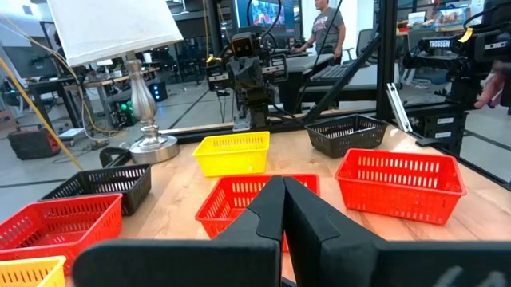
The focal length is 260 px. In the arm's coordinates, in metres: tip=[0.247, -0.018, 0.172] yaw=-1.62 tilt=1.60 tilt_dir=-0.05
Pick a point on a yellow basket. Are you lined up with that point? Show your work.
Yellow basket: pixel (229, 155)
Going straight down, the gripper lands: below the picture
Gap right in the picture ~ -0.082 m
Gap up in the picture ~ 0.375 m
Picture right, in the arm's axes = (cos(yaw), sin(yaw)) = (cos(-1.62), sin(-1.62)) = (-0.049, -0.999)
Picture up, in the arm's axes = (-sin(yaw), cos(yaw)) = (0.999, -0.049)
Move = gap right * picture right + gap up * picture up = -0.082 * (-0.049, -0.999) + 0.375 * (0.999, -0.049) = (0.379, 0.064) m
New position = tip + move = (0.247, -0.018) + (0.379, 0.064) = (0.626, 0.046) m
Length of the move = sqrt(0.379**2 + 0.064**2) = 0.384 m
Lined up (within 0.02 m)? 0.384 >= 0.02, so no
